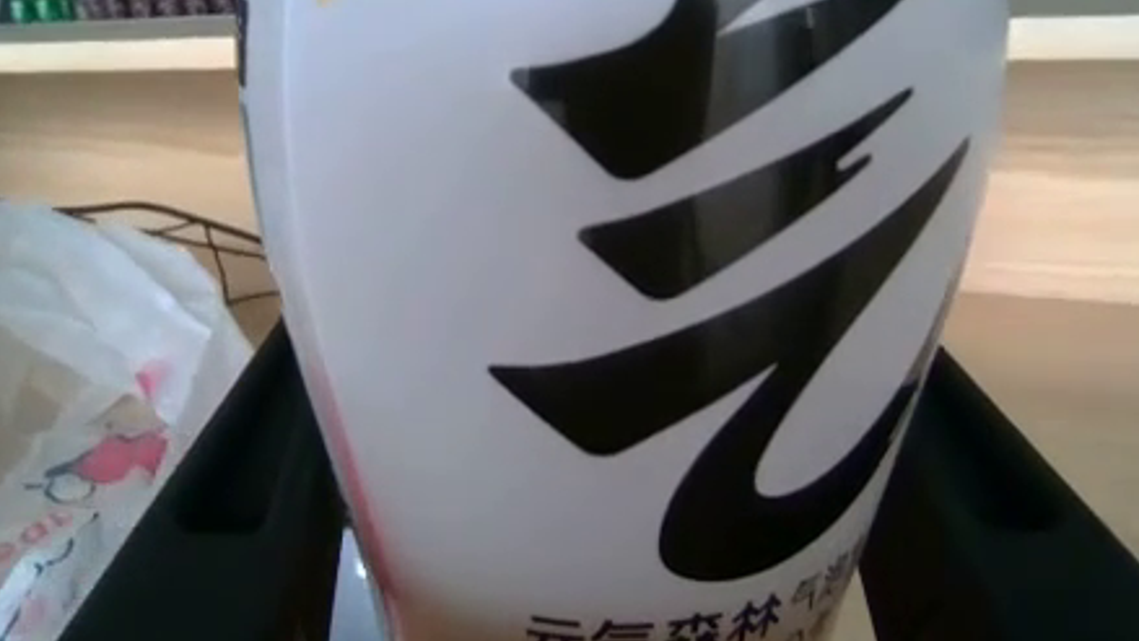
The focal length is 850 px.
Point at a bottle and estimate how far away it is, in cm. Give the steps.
Position in the image: (613, 486)
Endpoints: (281, 290), (953, 290)
Size in the image = 953 - 281 = 672 px
True size ≈ 5.8 cm
Distance from the camera = focal length × true size / size in the image = 850 × 5.8 / 672 = 7.3 cm
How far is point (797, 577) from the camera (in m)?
0.081
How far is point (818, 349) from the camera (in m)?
0.069
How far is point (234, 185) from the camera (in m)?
0.671
